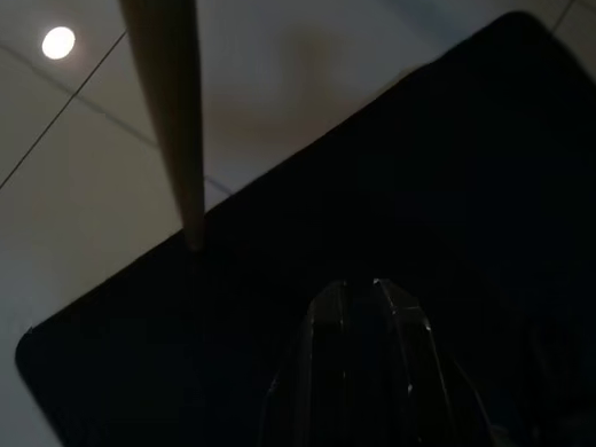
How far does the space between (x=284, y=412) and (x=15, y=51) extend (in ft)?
3.148

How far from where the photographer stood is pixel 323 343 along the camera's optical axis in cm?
8.2

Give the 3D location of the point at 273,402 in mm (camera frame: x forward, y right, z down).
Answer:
(78, -4, 30)

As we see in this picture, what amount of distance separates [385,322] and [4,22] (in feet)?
3.282

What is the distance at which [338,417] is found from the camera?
6.9cm

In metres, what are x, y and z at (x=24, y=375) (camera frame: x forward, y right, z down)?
(0.686, -0.394, 0.220)

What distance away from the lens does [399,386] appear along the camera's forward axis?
0.076 metres

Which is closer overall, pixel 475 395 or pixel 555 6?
pixel 475 395

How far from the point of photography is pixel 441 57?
31.14 inches

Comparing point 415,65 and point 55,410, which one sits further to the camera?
point 415,65

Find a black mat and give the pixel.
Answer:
(304, 312)

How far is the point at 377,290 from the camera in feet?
0.323

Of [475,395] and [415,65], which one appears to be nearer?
[475,395]

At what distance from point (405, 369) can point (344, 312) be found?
1.8cm

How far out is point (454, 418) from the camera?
0.228 feet

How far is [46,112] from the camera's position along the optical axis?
0.801 meters

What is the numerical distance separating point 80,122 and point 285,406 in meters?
0.825

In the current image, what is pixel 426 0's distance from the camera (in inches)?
32.50
